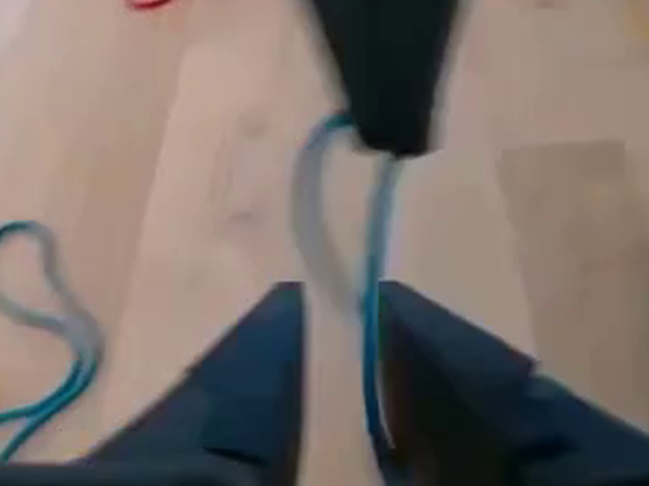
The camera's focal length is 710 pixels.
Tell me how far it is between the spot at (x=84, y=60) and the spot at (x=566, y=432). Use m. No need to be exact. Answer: 0.33
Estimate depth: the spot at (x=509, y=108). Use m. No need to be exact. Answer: 0.30
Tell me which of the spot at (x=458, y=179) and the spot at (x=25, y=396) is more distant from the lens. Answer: spot at (x=458, y=179)
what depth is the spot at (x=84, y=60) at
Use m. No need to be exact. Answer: 0.35
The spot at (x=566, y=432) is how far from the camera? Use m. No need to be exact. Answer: 0.06
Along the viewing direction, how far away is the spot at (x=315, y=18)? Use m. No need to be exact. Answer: 0.09
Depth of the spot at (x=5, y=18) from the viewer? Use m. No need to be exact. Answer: 0.38
